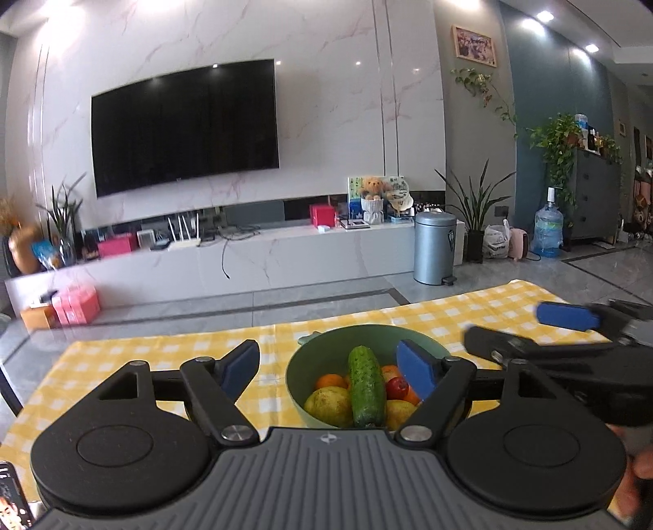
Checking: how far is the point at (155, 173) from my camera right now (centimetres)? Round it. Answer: 153
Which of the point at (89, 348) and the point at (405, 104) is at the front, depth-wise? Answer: point at (89, 348)
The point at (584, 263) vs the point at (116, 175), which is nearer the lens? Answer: point at (116, 175)
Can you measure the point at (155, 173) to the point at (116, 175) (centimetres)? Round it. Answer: 28
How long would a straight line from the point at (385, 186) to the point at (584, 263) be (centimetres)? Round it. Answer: 185
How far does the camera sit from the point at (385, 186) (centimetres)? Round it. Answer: 192
